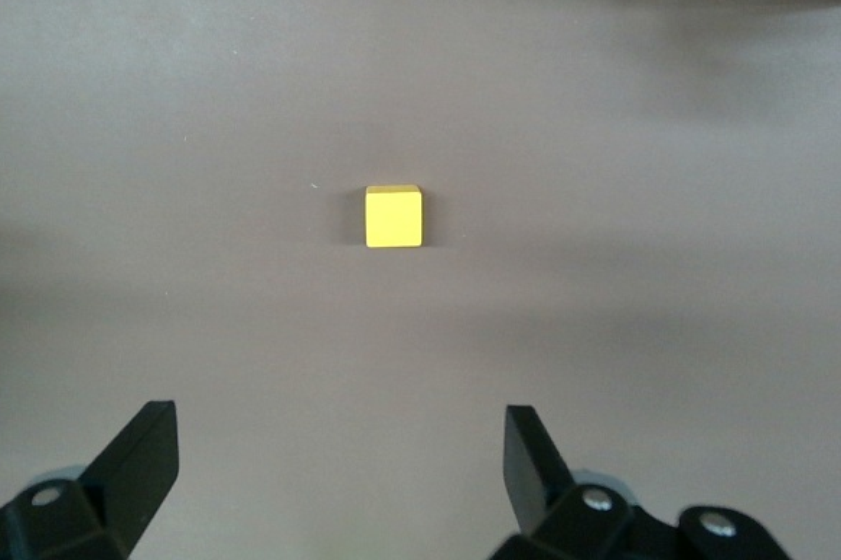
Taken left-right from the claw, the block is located 1 inch to the right.
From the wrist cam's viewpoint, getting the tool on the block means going up.
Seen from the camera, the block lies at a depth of 20 inches.
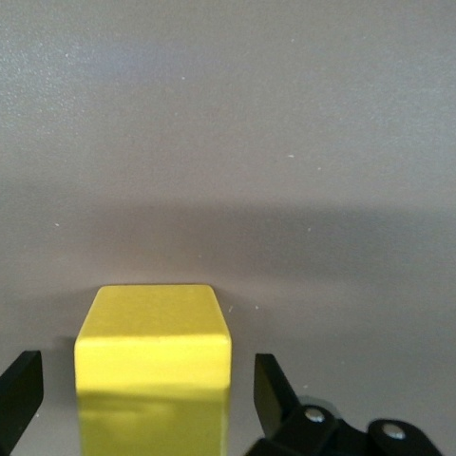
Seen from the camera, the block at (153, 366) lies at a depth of 5 inches.
